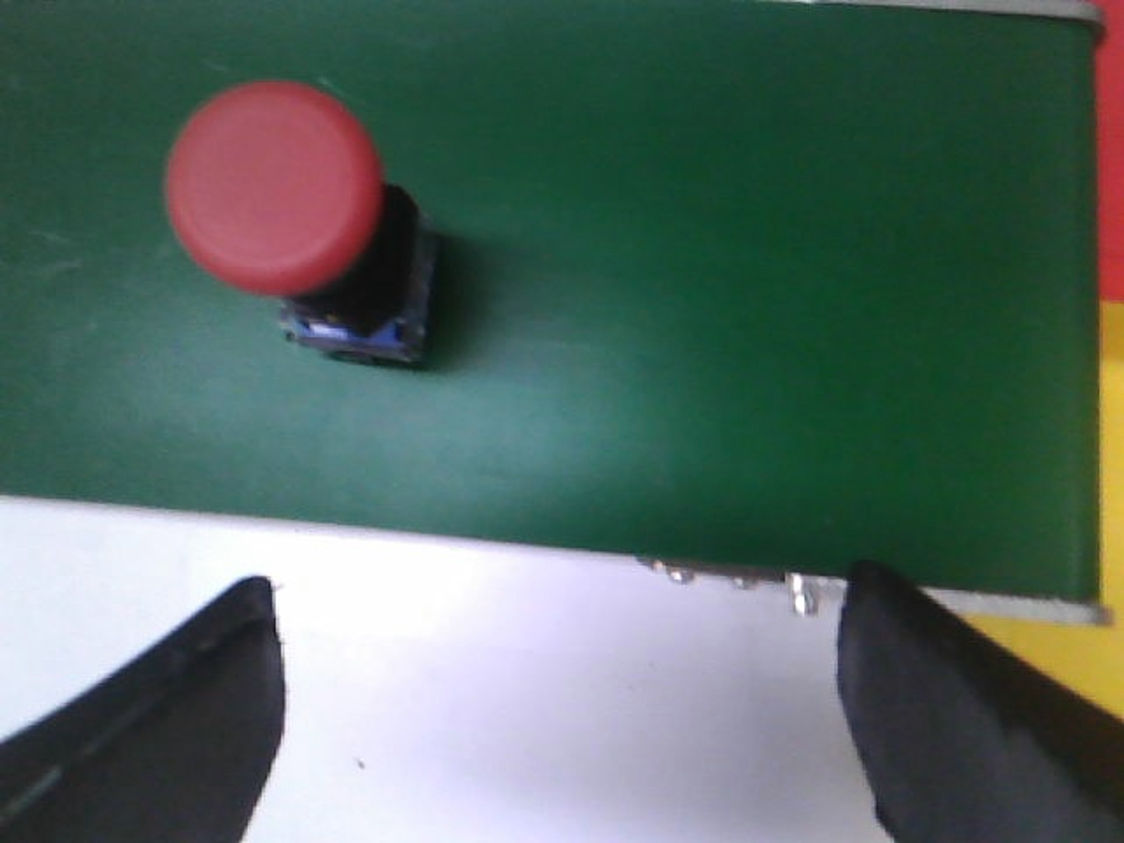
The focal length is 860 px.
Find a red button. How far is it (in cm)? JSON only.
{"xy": [274, 171], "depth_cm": 14.9}
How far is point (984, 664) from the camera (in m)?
0.086
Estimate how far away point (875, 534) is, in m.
0.213
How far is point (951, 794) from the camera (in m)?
0.087
